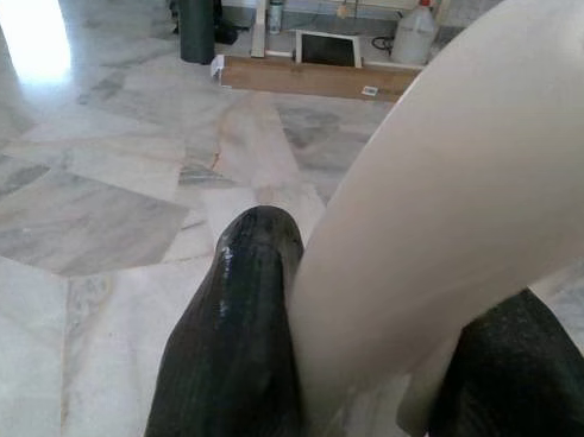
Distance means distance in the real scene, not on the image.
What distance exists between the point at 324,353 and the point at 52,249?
1099 millimetres

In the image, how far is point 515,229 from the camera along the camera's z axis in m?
0.08

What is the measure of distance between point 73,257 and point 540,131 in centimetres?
108.2

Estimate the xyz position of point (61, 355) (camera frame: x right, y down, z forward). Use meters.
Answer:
(-0.412, 0.245, 0.850)

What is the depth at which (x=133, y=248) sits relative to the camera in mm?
1061

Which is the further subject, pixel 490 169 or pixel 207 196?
pixel 207 196

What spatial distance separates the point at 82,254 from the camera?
103.3 centimetres

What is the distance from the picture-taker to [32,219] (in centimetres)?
109.9

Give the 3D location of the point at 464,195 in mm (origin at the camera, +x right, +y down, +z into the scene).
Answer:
(28, -4, 80)

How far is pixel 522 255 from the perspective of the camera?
8.1 centimetres

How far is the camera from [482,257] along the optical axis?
0.08 metres

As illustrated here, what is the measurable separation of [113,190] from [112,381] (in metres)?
0.54

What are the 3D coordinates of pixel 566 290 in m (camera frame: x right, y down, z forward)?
(0.635, 0.166, 1.110)

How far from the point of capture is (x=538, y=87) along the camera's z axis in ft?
0.24

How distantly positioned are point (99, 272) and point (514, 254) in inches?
40.36

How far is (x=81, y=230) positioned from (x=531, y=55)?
3.718 feet

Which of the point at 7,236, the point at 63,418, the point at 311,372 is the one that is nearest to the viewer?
the point at 311,372

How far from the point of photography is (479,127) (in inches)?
3.08

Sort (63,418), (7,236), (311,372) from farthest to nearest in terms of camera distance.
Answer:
(7,236)
(63,418)
(311,372)

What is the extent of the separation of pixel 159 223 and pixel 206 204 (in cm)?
12.7

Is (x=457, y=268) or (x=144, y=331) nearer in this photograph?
(x=457, y=268)

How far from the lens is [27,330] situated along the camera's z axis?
88.1 centimetres

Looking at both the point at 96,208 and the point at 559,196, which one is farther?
the point at 96,208
